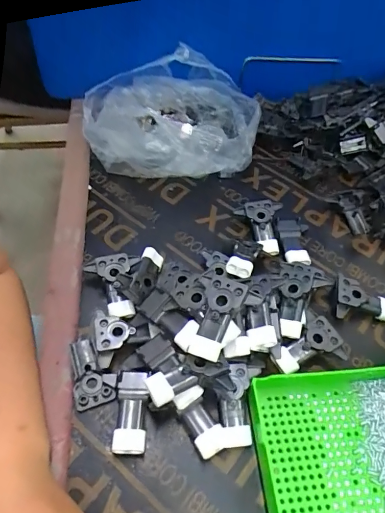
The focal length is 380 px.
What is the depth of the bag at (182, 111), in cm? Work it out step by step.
Endpoints: (82, 110), (260, 110)
Physical size ~ 22.9 cm
Size in pixels = 260 - 82 = 178 px
Depth = focal length * physical size / size in pixels = 380 * 22.9 / 178 = 48.9 cm
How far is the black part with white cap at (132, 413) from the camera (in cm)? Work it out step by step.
Endpoints: (133, 371), (127, 455)
Physical size ~ 7.2 cm
Size in pixels = sqrt((133 - 127)**2 + (455 - 371)**2) = 84 px
Depth = focal length * physical size / size in pixels = 380 * 7.2 / 84 = 32.6 cm
